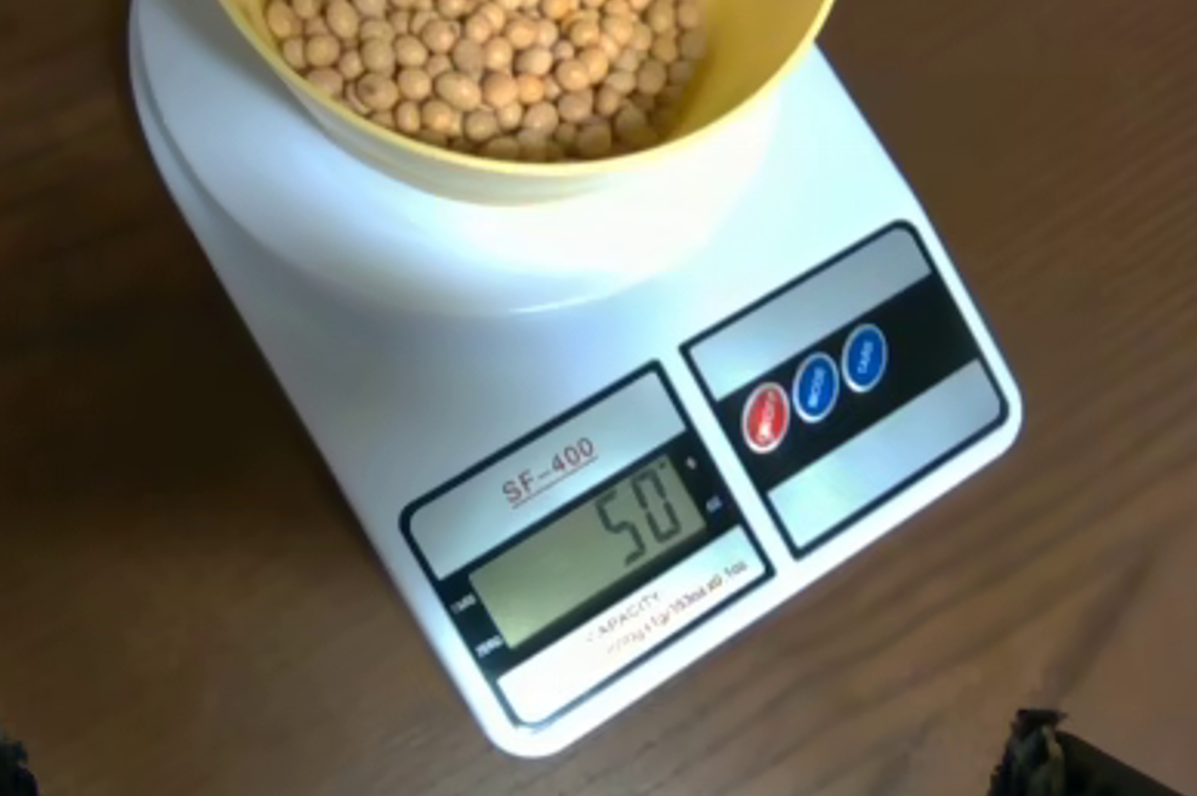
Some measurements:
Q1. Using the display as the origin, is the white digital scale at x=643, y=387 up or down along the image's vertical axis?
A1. up

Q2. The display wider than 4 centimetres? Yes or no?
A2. no

